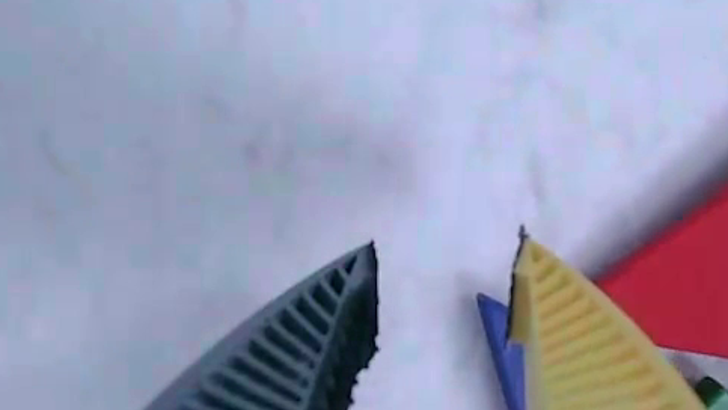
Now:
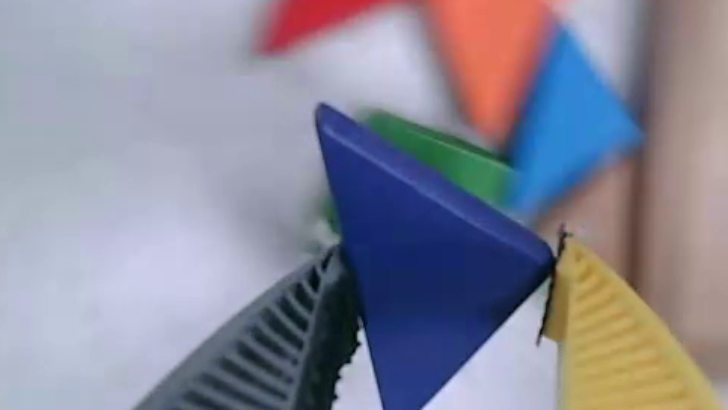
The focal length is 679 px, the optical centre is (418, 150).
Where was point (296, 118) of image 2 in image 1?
hidden
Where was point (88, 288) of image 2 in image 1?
out of view
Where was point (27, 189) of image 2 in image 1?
hidden
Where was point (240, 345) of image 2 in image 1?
on the gripper
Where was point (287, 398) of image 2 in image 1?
on the gripper
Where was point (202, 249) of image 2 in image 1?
out of view
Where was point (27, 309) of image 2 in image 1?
out of view
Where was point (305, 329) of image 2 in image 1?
on the gripper
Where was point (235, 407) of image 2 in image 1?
on the gripper
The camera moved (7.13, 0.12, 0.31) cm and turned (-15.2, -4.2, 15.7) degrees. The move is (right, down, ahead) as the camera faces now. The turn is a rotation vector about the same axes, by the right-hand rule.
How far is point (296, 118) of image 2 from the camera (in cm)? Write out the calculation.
In image 1: hidden, so can't triangulate
Depth by eye ≈ 15.1 cm
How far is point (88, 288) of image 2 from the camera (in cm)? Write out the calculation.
In image 1: out of view, so can't triangulate
Depth by eye ≈ 15.9 cm
